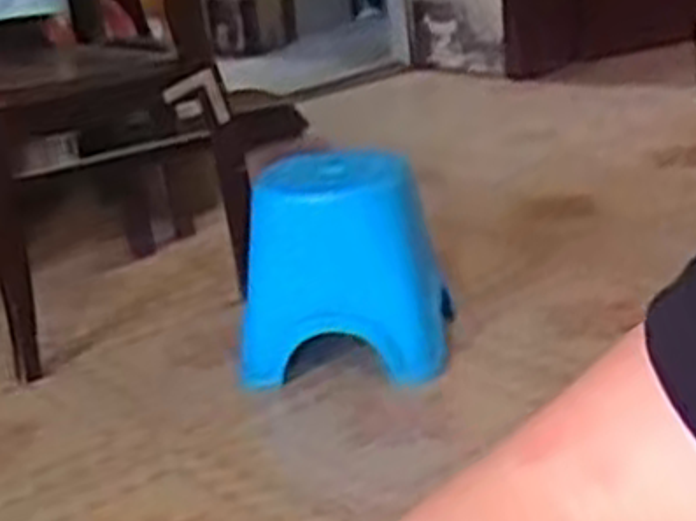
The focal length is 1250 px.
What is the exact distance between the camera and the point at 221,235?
2.767 m

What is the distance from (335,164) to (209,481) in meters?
0.585

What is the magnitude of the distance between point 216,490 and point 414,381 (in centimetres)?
36.9

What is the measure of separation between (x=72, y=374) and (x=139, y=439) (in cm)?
28.4

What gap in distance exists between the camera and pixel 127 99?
207.6cm

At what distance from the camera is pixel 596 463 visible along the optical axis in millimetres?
258

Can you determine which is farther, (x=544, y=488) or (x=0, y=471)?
(x=0, y=471)

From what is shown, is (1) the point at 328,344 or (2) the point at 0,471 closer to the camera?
(2) the point at 0,471

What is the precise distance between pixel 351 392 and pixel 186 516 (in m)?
0.379

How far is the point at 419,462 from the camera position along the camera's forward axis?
1.649m

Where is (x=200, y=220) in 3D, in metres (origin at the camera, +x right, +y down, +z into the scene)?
(-0.336, -0.092, 2.853)

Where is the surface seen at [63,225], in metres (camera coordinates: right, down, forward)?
(-0.596, -0.073, 2.622)

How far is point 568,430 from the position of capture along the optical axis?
0.268 metres

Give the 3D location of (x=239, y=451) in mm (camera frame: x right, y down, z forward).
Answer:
(-147, 258, 1687)

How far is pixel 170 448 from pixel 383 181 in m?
0.565

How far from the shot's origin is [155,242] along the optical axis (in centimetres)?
279.5

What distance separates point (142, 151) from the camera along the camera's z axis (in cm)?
220.3

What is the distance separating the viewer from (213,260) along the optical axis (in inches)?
104.08

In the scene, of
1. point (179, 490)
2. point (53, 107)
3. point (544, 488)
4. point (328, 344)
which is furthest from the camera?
point (53, 107)

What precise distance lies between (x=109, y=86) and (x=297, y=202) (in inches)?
15.76

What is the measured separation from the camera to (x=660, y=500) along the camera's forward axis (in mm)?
248

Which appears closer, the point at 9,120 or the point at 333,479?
the point at 333,479

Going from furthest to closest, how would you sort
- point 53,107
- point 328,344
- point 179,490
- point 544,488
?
point 53,107
point 328,344
point 179,490
point 544,488
